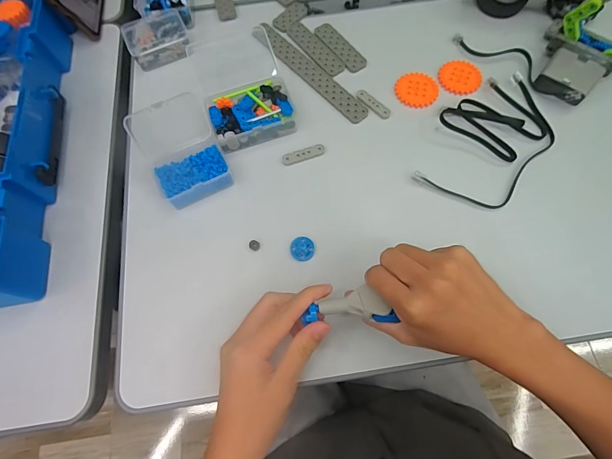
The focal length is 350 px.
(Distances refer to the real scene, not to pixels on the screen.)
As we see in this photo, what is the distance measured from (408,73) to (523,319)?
0.309 metres

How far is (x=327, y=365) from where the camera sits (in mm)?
314

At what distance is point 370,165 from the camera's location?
391mm

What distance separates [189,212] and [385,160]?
22.3 cm

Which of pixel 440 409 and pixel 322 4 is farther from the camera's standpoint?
pixel 322 4

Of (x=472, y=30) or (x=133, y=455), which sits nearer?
(x=472, y=30)

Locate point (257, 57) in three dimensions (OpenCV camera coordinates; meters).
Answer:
(-0.061, -0.219, 0.443)

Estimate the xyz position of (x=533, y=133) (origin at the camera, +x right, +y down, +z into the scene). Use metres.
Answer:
(0.253, -0.107, 0.390)

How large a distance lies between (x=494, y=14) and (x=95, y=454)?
1.147 metres

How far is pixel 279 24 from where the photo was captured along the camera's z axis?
0.462 meters

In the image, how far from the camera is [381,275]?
0.919ft

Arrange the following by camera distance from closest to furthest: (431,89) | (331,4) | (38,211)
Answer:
(38,211), (431,89), (331,4)

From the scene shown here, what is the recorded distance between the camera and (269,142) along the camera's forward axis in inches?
15.84

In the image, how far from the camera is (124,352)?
32.9cm

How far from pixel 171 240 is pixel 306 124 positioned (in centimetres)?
19.8

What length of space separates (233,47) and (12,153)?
275 millimetres

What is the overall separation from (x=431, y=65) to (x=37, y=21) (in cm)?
46.7

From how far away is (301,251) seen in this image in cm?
35.2

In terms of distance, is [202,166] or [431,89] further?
[431,89]

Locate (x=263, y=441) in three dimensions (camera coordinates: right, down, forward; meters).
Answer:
(-0.030, 0.149, 0.251)

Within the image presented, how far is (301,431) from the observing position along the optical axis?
0.421m

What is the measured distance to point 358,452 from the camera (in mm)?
402

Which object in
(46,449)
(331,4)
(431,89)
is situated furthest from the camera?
(46,449)
